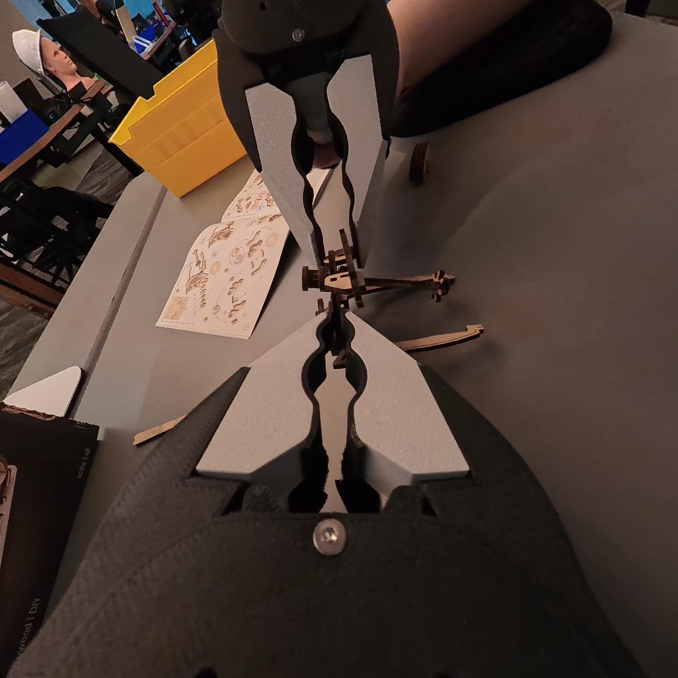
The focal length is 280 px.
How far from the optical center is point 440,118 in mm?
261

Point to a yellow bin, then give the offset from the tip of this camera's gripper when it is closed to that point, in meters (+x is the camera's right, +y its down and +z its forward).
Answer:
(183, 139), offset (-0.218, -0.266, 0.247)

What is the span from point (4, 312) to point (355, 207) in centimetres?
481.7

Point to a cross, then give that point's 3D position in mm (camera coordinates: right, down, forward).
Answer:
(438, 284), at (54, -30, 155)

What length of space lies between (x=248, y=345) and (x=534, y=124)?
0.280 metres

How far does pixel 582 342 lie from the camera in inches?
5.30

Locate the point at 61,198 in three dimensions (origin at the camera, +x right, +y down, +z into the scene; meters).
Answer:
(-2.120, -1.074, 2.171)

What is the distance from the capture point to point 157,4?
3.581 m

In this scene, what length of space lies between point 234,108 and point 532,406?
21.1cm

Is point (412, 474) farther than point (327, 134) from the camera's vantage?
No

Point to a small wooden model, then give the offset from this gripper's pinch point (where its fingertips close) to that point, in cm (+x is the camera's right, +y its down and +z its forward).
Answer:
(341, 284), offset (0.2, -1.3, -1.1)

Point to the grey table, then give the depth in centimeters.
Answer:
[550, 367], 13.5 centimeters

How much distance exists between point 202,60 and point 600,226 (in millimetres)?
641

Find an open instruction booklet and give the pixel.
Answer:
(224, 279)

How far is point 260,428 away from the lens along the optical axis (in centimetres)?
7.5

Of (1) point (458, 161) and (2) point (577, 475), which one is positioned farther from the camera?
(1) point (458, 161)

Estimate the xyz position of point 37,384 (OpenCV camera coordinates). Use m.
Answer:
(-0.358, 0.054, 0.338)

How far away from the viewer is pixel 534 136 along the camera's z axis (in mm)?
212

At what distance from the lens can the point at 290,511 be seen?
151mm

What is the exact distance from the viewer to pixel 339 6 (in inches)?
5.38

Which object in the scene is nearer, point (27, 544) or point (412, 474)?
point (412, 474)

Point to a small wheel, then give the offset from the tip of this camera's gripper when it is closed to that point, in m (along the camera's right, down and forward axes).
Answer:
(420,161), offset (0.066, -0.128, 0.076)

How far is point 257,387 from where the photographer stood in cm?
8.8
